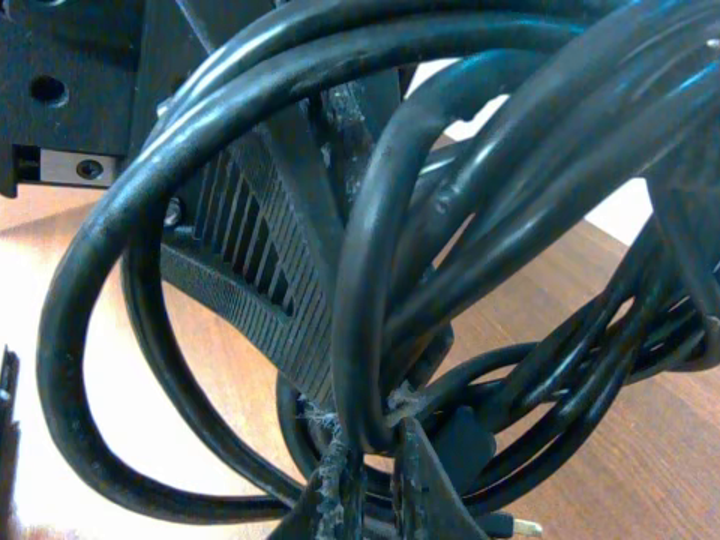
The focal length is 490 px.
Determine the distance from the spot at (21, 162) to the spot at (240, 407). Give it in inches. 16.7in
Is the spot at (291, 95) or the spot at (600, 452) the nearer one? the spot at (291, 95)
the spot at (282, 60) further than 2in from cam yes
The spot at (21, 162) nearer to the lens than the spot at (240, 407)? yes
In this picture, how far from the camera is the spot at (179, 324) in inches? 24.3in
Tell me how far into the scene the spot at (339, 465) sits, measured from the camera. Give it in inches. 2.9in
